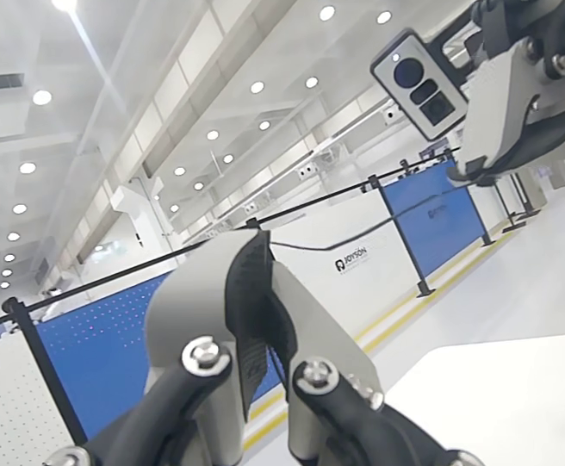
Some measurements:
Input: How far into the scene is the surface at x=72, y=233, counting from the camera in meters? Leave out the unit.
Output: 7.55
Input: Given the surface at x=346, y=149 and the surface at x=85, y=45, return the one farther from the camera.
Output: surface at x=346, y=149
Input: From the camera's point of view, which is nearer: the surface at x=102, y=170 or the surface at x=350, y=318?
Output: surface at x=350, y=318
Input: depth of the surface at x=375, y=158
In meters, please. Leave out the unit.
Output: 6.70
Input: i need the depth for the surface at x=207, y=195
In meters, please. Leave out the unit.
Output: 7.54
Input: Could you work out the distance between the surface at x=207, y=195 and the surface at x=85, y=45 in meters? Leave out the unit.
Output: 3.18
